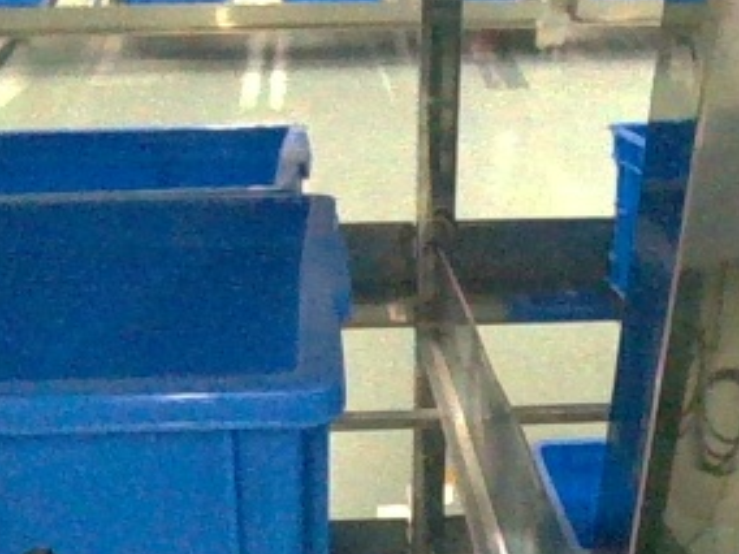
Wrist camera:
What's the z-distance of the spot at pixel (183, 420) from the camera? The camera is 36.8 cm from the spot at pixel (183, 420).
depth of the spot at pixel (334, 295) The spot at pixel (334, 295) sits about 49.0 cm away.
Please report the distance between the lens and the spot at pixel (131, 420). Its depth is about 36.3 cm.
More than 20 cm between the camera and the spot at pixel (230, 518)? Yes.
